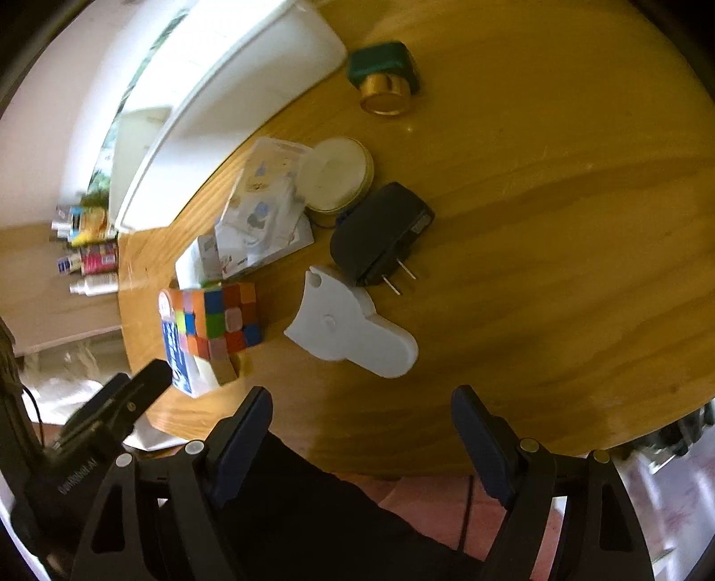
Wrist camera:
Q1. Please compute the straight-line distance between the surface at (205, 410) and the cream round lid at (338, 174). Roughly is fine. Reply in plain English. If it isn't there, say missing.
A1. The surface at (205, 410) and the cream round lid at (338, 174) sit about 13 inches from each other.

Q2. nearer the camera? the surface at (274, 442) or the surface at (565, 411)
Reply in plain English.
A2. Looking at the surface at (274, 442) and the surface at (565, 411), what sits nearer the lens is the surface at (565, 411).

Q3. How far is the black adapter from me, looking through this camera? Roughly is fine. Reply in plain English. If it isn't there, say missing.
A3. Looking through the camera, the black adapter is about 6 inches away.

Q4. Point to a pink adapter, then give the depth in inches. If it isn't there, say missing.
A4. missing

